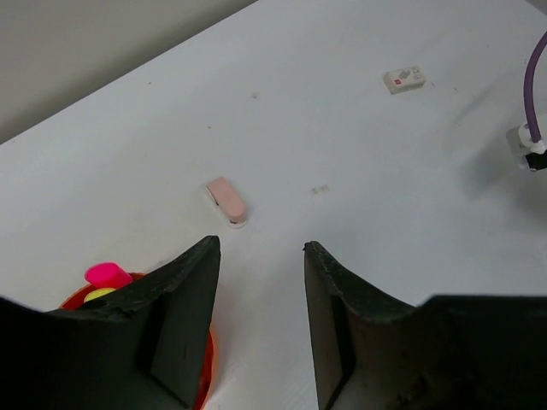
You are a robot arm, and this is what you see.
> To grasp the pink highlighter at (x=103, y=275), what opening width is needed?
1.9 cm
